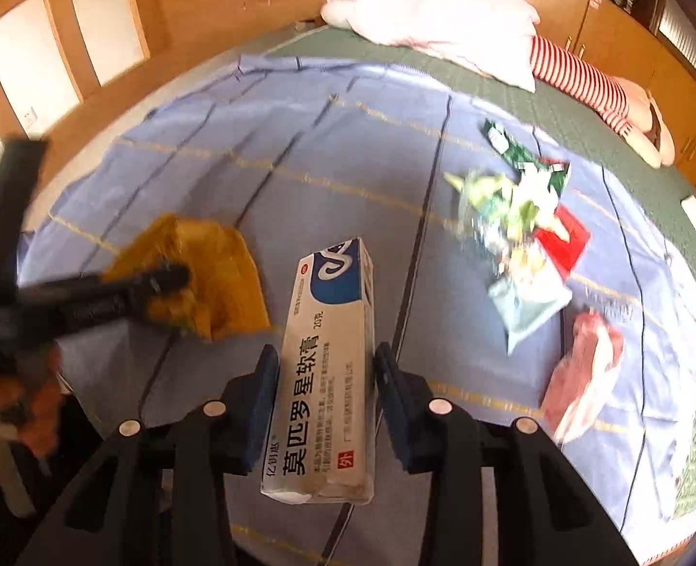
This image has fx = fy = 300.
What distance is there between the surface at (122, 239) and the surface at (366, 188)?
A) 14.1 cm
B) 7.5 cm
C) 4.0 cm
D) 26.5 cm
D) 26.5 cm
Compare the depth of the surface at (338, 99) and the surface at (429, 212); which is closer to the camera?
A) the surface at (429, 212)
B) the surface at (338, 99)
A) the surface at (429, 212)
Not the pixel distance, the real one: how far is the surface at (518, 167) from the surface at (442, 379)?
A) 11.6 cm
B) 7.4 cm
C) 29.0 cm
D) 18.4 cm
C) 29.0 cm
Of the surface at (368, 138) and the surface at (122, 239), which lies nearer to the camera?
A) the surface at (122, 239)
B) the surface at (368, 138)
A) the surface at (122, 239)
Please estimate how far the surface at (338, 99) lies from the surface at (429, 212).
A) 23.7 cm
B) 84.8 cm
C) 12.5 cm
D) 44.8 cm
A) 23.7 cm
